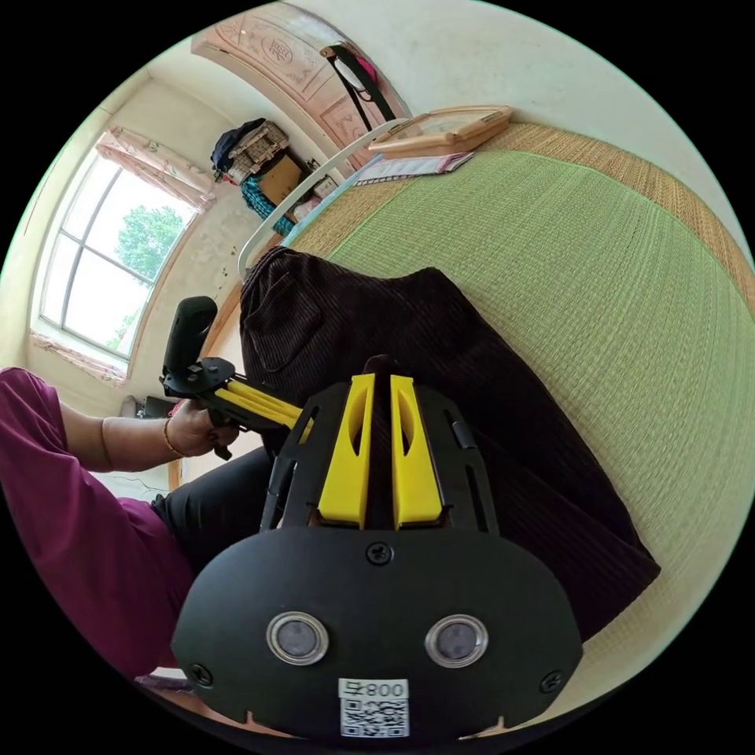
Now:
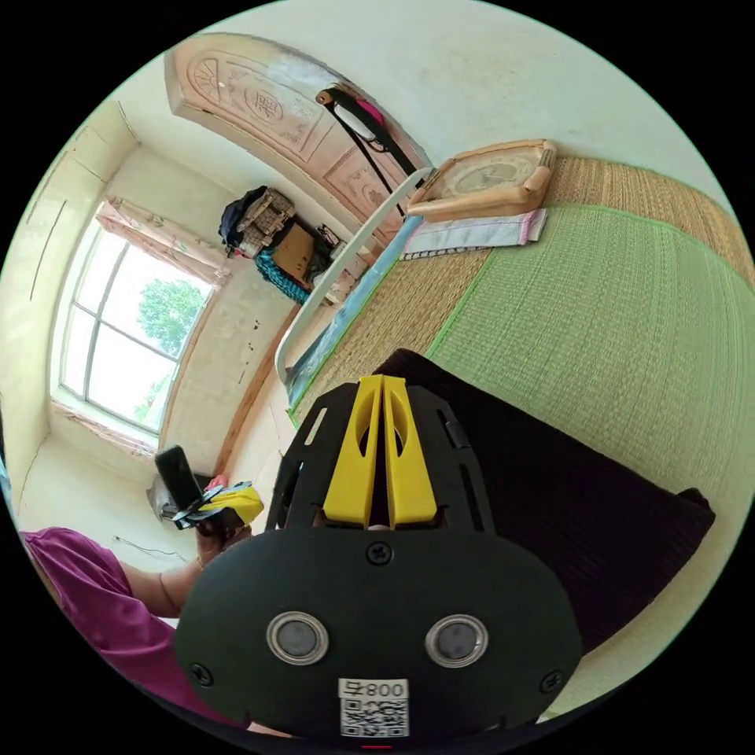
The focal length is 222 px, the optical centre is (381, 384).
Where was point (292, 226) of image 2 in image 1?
[283, 157]
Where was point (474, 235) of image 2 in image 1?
[407, 167]
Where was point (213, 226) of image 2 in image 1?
[206, 152]
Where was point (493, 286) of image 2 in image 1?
[405, 200]
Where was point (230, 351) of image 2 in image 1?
[204, 274]
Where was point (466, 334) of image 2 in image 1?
[371, 232]
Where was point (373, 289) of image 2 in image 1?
[326, 206]
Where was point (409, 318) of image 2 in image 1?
[341, 223]
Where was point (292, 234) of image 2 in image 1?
[281, 165]
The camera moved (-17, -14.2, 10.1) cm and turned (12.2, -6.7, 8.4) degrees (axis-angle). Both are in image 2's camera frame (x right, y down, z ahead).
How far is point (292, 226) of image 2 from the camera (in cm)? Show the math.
Match in image 1: (283, 157)
Lens distortion: too large to triangulate
Depth ~ 167.4 cm
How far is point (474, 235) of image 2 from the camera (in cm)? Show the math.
Match in image 1: (407, 167)
Lens distortion: too large to triangulate
Depth ~ 44.3 cm
